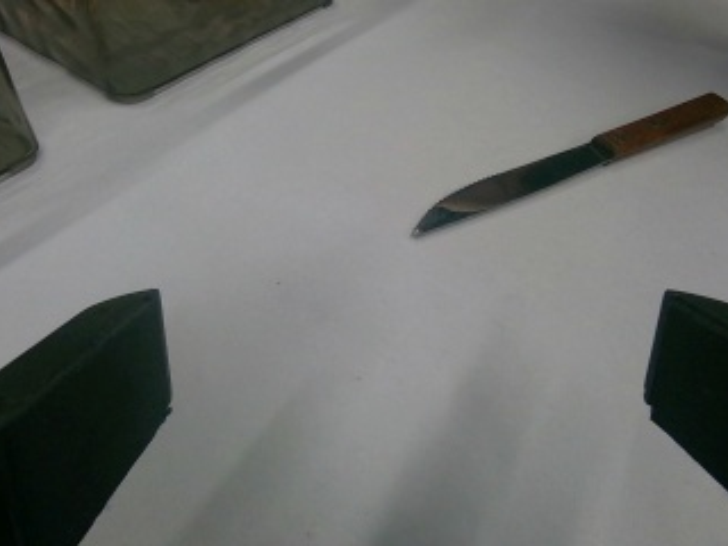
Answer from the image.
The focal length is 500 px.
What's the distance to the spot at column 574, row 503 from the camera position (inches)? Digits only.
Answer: 5.1
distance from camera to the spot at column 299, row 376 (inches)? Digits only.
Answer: 5.5
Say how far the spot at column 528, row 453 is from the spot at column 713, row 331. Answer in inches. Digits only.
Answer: 3.1
